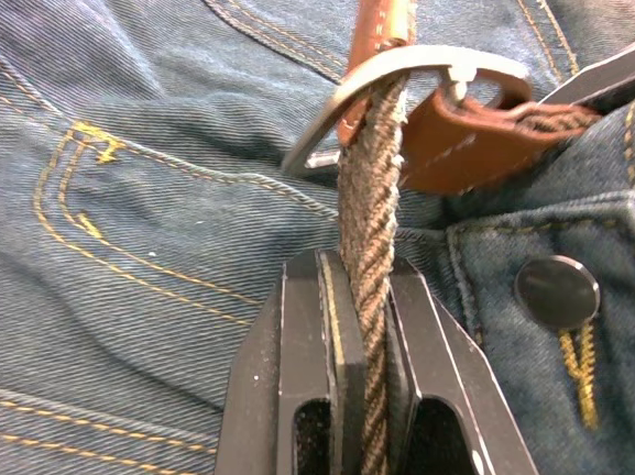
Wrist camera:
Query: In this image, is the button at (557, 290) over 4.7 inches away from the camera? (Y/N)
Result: N
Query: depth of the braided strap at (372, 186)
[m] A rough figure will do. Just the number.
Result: 0.07
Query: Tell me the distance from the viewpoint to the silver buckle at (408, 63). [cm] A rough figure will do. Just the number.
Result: 6
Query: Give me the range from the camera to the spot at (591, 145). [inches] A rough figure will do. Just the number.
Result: 3
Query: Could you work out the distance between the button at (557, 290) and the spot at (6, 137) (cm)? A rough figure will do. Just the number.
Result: 14
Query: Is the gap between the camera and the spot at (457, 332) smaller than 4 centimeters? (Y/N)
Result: N
